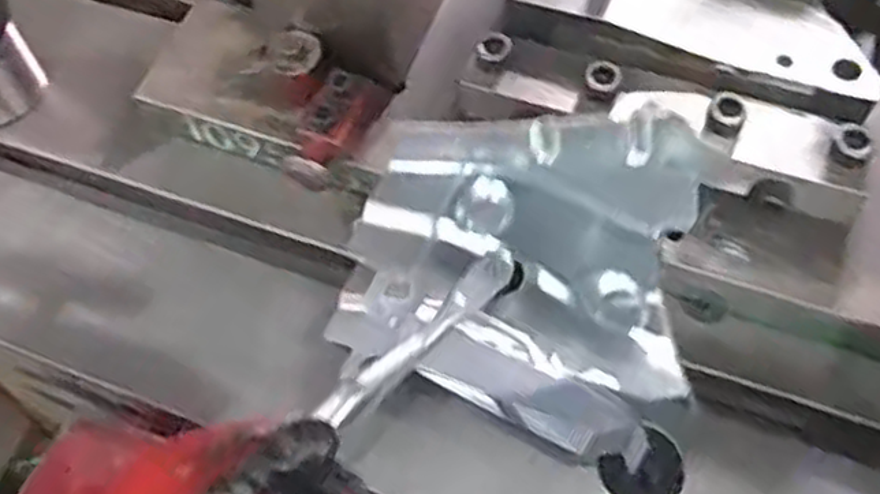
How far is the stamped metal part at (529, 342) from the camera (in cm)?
53.2
